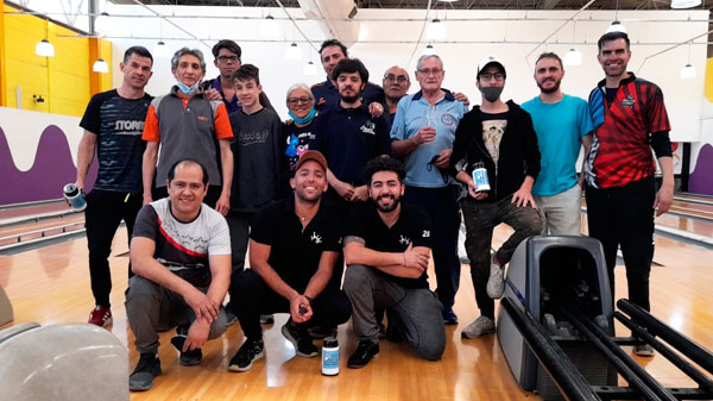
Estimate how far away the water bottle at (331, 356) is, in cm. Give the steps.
Endpoints: (330, 336), (330, 376)
Actual size ≈ 17.9 cm
Size in the image = 376 - 336 = 40 px
Focal length ≈ 530 px
Depth = focal length * actual size / size in the image = 530 * 17.9 / 40 = 237.2 cm
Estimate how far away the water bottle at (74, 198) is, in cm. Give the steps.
Endpoints: (67, 183), (83, 210)
Actual size ≈ 16.8 cm
Size in the image = sqrt((83 - 67)^2 + (210 - 183)^2) = 31 px
Depth = focal length * actual size / size in the image = 530 * 16.8 / 31 = 287.2 cm
